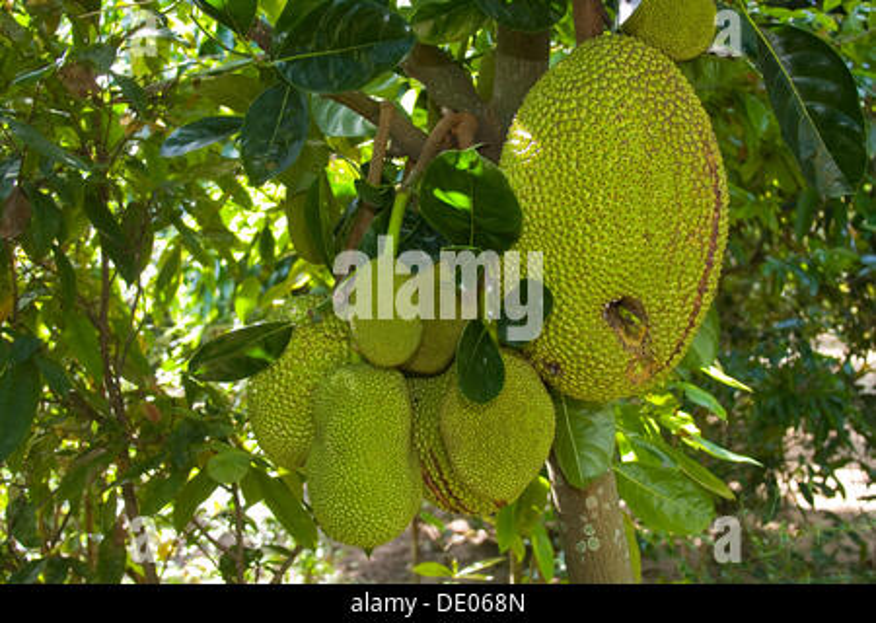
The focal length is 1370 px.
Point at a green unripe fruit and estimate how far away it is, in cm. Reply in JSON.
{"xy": [363, 456], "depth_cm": 148.1}
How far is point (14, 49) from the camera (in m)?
1.863
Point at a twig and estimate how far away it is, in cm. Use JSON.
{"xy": [372, 174], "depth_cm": 152.6}
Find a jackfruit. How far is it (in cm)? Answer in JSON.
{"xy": [618, 215], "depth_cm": 136.1}
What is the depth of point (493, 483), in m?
1.488
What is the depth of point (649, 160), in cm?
136.0
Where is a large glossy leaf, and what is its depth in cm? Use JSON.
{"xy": [814, 106], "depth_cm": 140.4}
